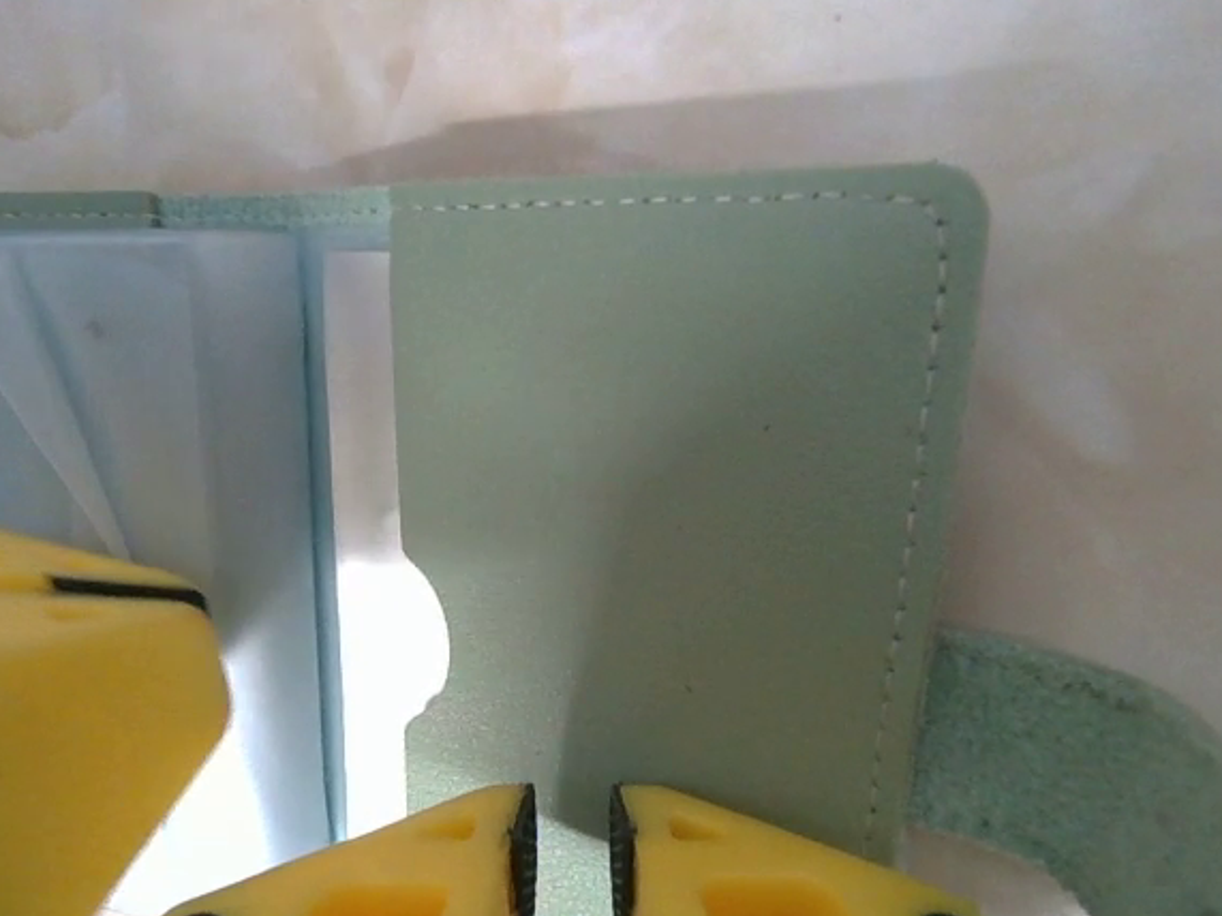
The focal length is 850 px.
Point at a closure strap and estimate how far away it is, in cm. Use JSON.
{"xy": [1075, 790], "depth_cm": 7.5}
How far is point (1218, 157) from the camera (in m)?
0.065
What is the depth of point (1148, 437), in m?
0.071
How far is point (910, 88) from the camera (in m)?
0.074
